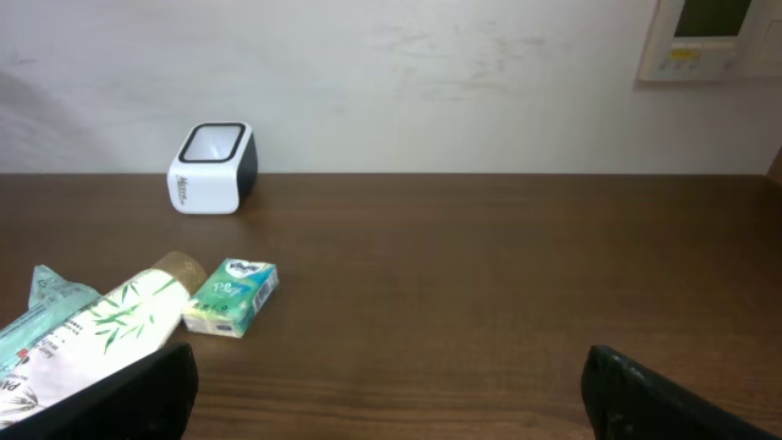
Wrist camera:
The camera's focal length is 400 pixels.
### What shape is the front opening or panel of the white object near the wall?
It is roughly square with rounded corners.

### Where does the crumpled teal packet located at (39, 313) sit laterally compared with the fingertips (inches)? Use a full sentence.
The horizontal offset in the image from the tool tip to the crumpled teal packet located at (39, 313) is 10.0 inches to the left.

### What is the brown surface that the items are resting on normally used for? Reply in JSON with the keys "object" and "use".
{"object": "table", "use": "holding things at a convenient height"}

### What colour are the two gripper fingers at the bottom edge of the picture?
The gripper fingers are black.

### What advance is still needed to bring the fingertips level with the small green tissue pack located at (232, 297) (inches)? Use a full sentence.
The gripper's remaining advance to be level with the small green tissue pack located at (232, 297) is 7.9 inches.

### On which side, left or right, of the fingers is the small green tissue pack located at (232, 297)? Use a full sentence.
With respect to the fingers, the small green tissue pack located at (232, 297) is located on the left.

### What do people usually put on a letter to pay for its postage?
A stamp

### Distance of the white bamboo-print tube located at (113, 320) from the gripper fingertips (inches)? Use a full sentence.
From the end effector fingertips to the white bamboo-print tube located at (113, 320) it is 11.2 inches.

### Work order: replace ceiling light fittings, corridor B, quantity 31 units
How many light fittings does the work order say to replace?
The work order says to replace 31 units.

